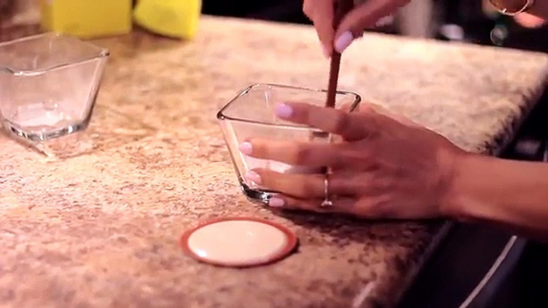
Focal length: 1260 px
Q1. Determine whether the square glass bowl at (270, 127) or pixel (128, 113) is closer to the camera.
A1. The square glass bowl at (270, 127) is nearer the lens.

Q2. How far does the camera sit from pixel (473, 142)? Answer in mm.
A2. The camera is 1030 mm from pixel (473, 142).

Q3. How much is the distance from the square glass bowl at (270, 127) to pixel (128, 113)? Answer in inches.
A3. It comes to 9.0 in.

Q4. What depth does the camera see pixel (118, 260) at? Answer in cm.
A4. 82.6 cm, roughly.

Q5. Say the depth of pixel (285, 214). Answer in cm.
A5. That's 89.6 cm.

